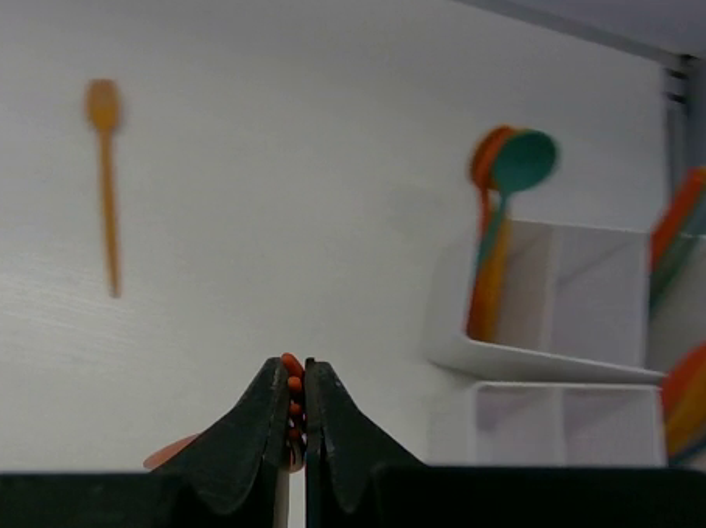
Which of these is closer to the viewer: pixel (x=367, y=111) or the white containers seen at (x=582, y=330)? the white containers seen at (x=582, y=330)
How much distance separates the camera from pixel (x=84, y=337)? 39.9 centimeters
please estimate depth for pixel (x=198, y=250) 44.1 centimeters
How far is pixel (x=633, y=463) from where the picture was taken? 38.0 centimeters
